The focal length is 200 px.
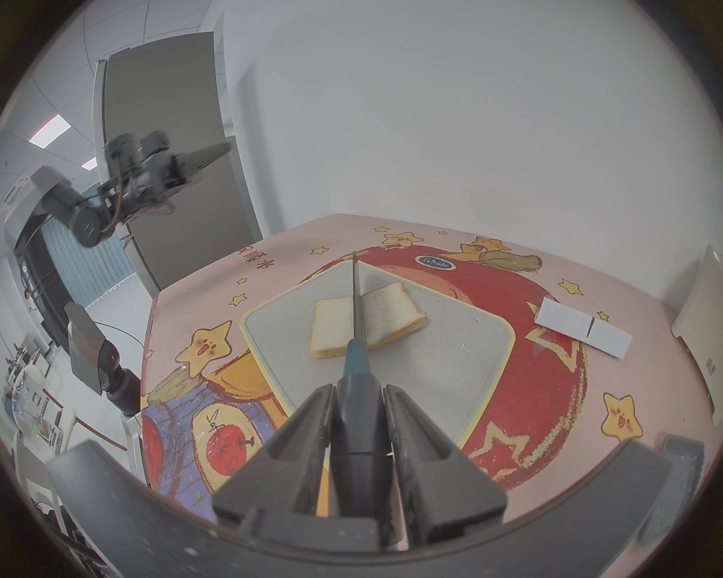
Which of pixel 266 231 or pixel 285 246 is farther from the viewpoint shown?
pixel 266 231

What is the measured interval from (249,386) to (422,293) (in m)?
0.204

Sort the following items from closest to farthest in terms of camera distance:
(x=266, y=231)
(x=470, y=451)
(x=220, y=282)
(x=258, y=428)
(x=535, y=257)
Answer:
(x=470, y=451) → (x=258, y=428) → (x=535, y=257) → (x=220, y=282) → (x=266, y=231)

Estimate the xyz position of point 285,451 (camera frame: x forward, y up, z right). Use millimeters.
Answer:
(47, -50, -23)

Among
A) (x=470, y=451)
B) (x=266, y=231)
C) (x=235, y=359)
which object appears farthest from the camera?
(x=266, y=231)

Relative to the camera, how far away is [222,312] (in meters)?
0.249

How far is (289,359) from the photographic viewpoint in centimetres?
17.0

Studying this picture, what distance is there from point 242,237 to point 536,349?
3.329ft

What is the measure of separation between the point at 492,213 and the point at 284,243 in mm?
463

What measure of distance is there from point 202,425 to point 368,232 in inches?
16.99

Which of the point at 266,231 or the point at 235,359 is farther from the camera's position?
the point at 266,231

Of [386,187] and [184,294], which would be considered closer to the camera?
[184,294]

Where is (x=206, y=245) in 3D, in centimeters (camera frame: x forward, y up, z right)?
(71.5, 19.3, -67.2)

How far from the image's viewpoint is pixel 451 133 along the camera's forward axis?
29.9 cm

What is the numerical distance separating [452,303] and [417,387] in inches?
4.25

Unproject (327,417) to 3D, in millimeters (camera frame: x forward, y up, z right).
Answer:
(64, -47, -12)

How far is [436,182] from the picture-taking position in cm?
37.6

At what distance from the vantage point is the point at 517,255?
0.283 metres

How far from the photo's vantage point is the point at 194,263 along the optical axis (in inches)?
27.66

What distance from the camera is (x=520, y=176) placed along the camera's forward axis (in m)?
0.258

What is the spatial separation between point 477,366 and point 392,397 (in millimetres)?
104

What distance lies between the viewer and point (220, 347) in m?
0.192

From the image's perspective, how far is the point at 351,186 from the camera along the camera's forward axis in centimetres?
54.1
